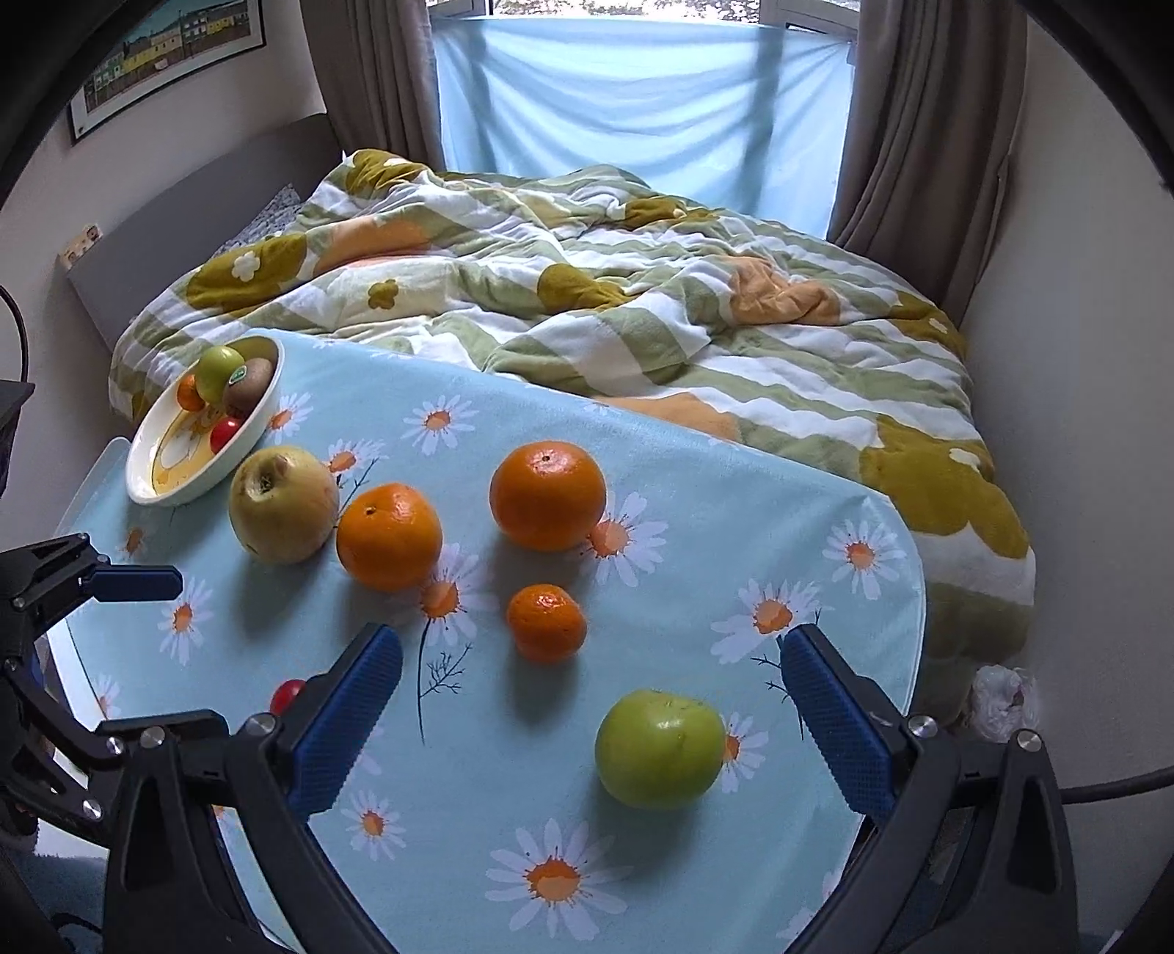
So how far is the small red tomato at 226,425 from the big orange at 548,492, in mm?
Best guess: 277 mm.
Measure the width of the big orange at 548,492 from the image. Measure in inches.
About 2.3 in.
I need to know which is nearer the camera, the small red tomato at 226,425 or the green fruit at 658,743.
Should be the green fruit.
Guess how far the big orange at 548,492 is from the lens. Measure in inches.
About 8.3 in from the camera.
